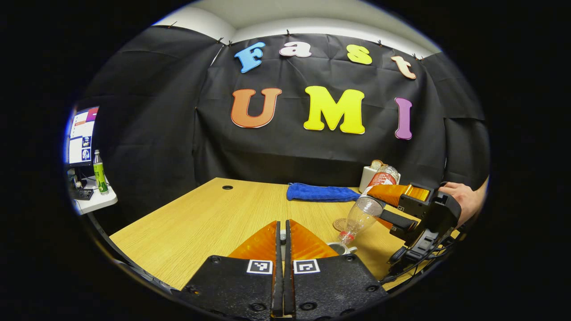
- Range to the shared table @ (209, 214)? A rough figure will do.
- Roughly 39 cm
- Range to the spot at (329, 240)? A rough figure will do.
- Roughly 32 cm
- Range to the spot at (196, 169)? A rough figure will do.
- Roughly 84 cm
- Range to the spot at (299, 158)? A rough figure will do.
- Roughly 77 cm
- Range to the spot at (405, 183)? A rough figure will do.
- Roughly 60 cm
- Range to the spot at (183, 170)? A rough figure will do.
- Roughly 75 cm
